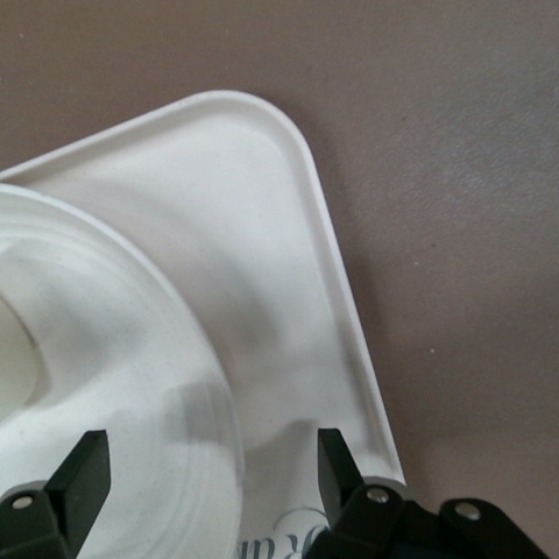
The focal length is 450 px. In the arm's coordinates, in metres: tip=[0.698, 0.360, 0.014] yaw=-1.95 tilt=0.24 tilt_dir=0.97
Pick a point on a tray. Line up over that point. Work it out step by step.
Tray: at (207, 181)
Where the gripper would land: (220, 434)
Error right in the image ≈ -0.003 m
Error up in the image ≈ 0.096 m
Image right, in the arm's axes = (cos(yaw), sin(yaw)) = (cos(-1.95), sin(-1.95)) = (-0.370, -0.929)
Image up, in the arm's axes = (-sin(yaw), cos(yaw)) = (0.929, -0.370)
Move = error right × image right + error up × image up = -0.003 × (-0.370, -0.929) + 0.096 × (0.929, -0.370) = (0.090, -0.033) m
Target = tip + move = (0.698, 0.360) + (0.090, -0.033) = (0.788, 0.327) m
Distance to move = √(0.090² + (-0.033)²) = 0.096 m
Lined up already (within 0.02 m)? 0.096 ≥ 0.02, so no
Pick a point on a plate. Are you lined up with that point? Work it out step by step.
Plate: at (127, 354)
Where the gripper would land: (220, 434)
Error right in the image ≈ -0.037 m
Error up in the image ≈ 0.031 m
Image right, in the arm's axes = (cos(yaw), sin(yaw)) = (cos(-1.95), sin(-1.95)) = (-0.370, -0.929)
Image up, in the arm's axes = (-sin(yaw), cos(yaw)) = (0.929, -0.370)
Move = error right × image right + error up × image up = -0.037 × (-0.370, -0.929) + 0.031 × (0.929, -0.370) = (0.042, 0.023) m
Target = tip + move = (0.698, 0.360) + (0.042, 0.023) = (0.740, 0.383) m
Distance to move = √(0.042² + 0.023²) = 0.048 m
Lined up (within 0.02 m)? 0.048 ≥ 0.02, so no
